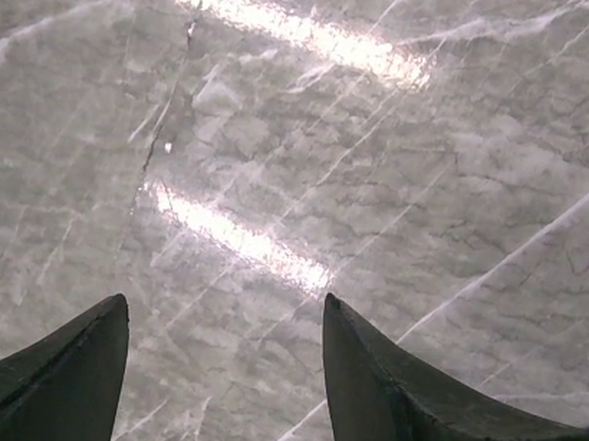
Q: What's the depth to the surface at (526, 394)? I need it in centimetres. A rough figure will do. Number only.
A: 23
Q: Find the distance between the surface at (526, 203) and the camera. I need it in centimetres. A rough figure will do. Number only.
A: 22
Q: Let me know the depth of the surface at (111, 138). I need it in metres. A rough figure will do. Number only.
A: 0.28
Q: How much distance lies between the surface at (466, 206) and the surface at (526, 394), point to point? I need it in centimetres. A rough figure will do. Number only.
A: 8
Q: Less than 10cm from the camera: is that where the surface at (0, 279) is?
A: No.
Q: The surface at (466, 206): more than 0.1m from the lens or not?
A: Yes.
